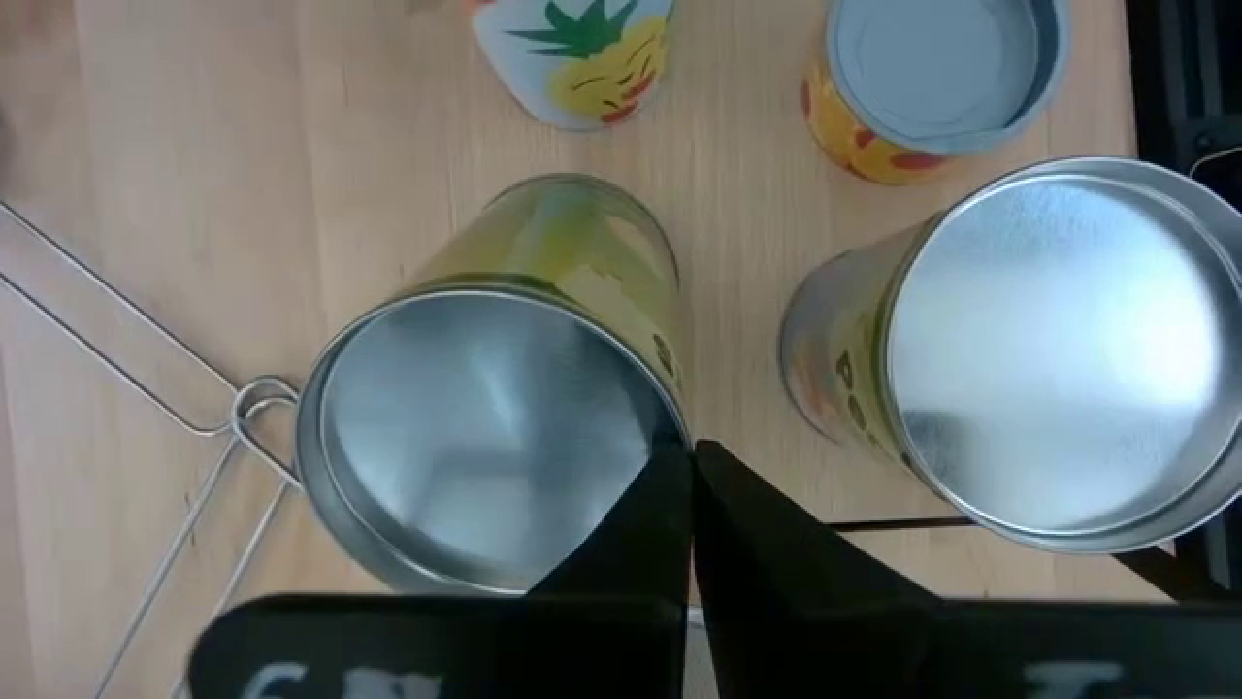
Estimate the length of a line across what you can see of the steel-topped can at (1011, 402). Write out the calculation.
True span: about 6.2 cm
Opposite edges: (1011, 173), (1011, 538)
Apparent span = 538 - 173 = 365 px
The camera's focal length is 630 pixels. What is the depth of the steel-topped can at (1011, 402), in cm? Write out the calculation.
Depth = focal length * true span / apparent span = 630 * 6.2 / 365 = 10.7 cm
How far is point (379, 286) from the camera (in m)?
0.26
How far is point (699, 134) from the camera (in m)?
0.21
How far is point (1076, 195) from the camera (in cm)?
10.6
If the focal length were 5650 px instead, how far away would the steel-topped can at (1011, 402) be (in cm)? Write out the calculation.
Depth = focal length * true span / apparent span = 5650 * 6.2 / 365 = 96.0 cm
